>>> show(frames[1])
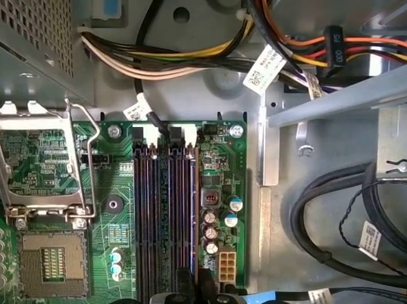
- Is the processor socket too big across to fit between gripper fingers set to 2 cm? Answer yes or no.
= yes
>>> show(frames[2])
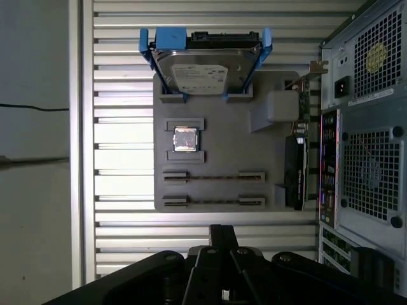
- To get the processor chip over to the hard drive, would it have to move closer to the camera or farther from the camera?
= closer
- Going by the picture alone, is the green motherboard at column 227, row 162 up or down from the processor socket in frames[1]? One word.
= up
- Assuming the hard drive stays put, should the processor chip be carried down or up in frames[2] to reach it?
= up
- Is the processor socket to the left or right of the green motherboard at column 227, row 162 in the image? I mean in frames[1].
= left
